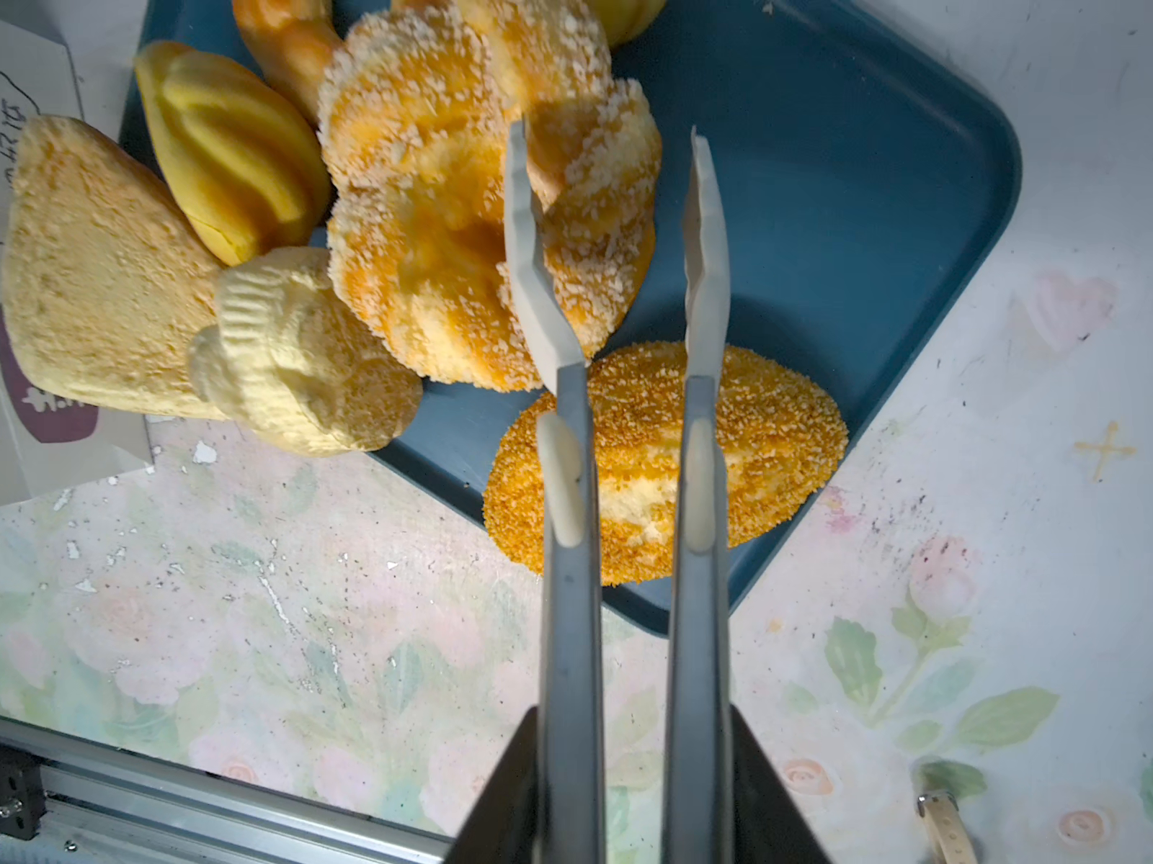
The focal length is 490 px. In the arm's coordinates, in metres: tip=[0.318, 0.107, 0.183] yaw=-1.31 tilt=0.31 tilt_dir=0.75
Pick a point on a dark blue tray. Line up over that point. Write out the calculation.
Dark blue tray: pixel (865, 154)
Spot straight below the gripper: (658, 530)
Error right in the image ≈ 0.084 m
Error up in the image ≈ 0.146 m
Image right, in the arm's axes = (cos(yaw), sin(yaw)) = (cos(-1.31), sin(-1.31)) = (0.258, -0.966)
Image up, in the arm's axes = (-sin(yaw), cos(yaw)) = (0.966, 0.258)
Move = error right · image right + error up · image up = 0.084 · (0.258, -0.966) + 0.146 · (0.966, 0.258) = (0.163, -0.043) m
Target = tip + move = (0.318, 0.107) + (0.163, -0.043) = (0.481, 0.064) m
Distance to move = √(0.163² + (-0.043)²) = 0.169 m
Lined up before the move (within 0.02 m)? 0.169 ≥ 0.02, so no
